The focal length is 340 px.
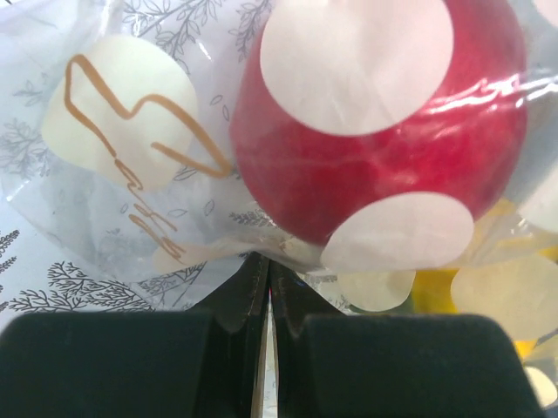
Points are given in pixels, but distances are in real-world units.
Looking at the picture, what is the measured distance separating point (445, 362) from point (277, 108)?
2.74 inches

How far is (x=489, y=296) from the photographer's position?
0.121 m

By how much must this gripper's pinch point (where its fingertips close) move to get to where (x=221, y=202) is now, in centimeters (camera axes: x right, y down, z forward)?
(-1.8, -2.2, -2.2)

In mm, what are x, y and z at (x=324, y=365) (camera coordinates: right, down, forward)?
(5, 14, 31)

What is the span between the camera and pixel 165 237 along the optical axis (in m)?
0.129

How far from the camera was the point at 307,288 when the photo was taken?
9.6cm

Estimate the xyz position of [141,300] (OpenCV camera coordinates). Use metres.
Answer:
(-0.053, 0.036, 0.139)

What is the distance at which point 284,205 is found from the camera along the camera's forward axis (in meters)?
0.099

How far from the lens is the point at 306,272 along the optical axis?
0.119m

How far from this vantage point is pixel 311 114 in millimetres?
82

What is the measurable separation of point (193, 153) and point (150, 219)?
3.0 cm

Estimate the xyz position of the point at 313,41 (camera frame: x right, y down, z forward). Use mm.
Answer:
(10, -40, 79)

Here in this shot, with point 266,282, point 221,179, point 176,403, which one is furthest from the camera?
point 221,179

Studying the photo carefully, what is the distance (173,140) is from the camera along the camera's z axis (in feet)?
0.371

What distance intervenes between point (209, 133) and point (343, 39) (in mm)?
56

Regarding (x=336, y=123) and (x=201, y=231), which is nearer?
(x=336, y=123)

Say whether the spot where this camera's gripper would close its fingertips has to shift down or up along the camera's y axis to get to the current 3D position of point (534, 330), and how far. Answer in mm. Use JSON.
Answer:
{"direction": "down", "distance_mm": 24}

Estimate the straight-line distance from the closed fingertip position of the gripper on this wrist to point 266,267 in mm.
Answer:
35

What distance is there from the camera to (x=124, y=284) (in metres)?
0.133

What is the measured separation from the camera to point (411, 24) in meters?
0.076

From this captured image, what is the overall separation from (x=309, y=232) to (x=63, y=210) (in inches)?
3.24

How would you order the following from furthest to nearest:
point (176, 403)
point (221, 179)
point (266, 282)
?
point (221, 179) → point (266, 282) → point (176, 403)

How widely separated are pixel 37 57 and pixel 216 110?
0.052m

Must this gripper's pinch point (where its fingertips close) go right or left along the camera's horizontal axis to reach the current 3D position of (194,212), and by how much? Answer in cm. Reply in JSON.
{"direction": "left", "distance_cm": 2.8}

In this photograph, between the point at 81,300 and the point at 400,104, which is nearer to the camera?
the point at 400,104

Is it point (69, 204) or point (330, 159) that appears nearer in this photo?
point (330, 159)
